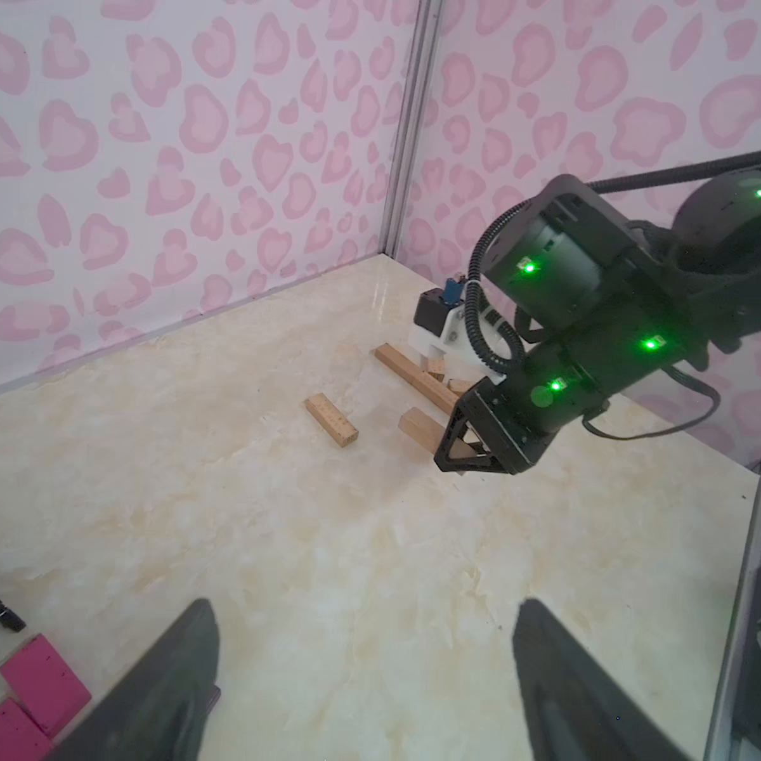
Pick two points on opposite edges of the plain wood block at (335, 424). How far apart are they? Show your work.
True span: about 8.0 cm
Endpoints: (311, 396), (352, 442)
Span in pixels = sqrt((352 - 311)^2 + (442 - 396)^2) = 62 px
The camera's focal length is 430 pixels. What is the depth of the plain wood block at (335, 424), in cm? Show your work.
Distance = focal length * true span / span in pixels = 430 * 8.0 / 62 = 55.5 cm
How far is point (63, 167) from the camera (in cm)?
46.6
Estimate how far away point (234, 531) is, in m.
0.42
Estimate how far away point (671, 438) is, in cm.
61.2
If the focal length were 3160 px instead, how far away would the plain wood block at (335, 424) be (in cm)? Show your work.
Distance = focal length * true span / span in pixels = 3160 * 8.0 / 62 = 407.7 cm
